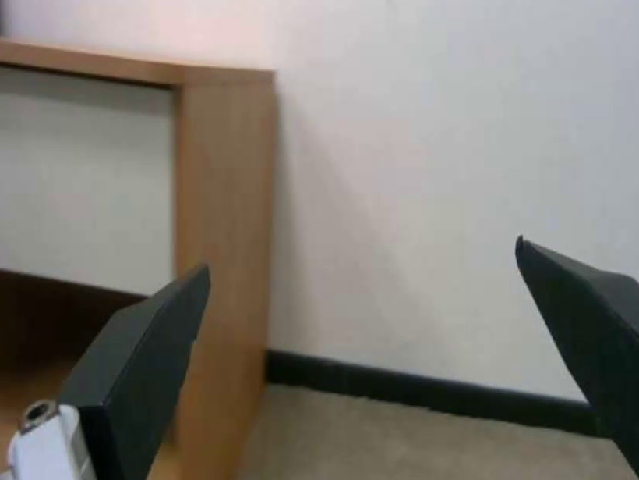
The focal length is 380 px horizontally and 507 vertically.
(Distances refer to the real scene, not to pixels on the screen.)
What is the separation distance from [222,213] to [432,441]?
1.651ft

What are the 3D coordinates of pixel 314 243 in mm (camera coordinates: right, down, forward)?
(-10, 4, 750)

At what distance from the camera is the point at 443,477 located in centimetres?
63.7

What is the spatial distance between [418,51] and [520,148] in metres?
0.22

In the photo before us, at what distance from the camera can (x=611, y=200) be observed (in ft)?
2.14

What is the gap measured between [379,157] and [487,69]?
215 millimetres

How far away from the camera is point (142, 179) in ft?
1.24

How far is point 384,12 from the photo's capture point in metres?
0.62

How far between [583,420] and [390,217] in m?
0.51

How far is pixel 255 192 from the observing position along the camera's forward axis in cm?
60.6

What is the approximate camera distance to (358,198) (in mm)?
714

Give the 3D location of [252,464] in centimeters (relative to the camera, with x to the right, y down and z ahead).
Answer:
(-10.9, 27.6, 62.9)

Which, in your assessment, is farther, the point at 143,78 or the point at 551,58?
the point at 551,58

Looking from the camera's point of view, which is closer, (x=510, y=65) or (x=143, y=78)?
(x=143, y=78)

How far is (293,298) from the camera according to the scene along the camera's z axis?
791mm

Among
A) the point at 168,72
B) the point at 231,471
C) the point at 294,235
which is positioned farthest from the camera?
the point at 294,235

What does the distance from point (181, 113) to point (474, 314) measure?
2.060ft

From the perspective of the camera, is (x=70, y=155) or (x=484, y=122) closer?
(x=70, y=155)

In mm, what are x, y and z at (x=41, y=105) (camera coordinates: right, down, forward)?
(-271, -98, 371)

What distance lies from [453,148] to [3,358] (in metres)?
0.79

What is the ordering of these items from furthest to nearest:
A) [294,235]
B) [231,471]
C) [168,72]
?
[294,235], [231,471], [168,72]

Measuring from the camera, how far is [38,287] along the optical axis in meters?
0.66

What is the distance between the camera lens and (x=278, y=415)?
28.08 inches
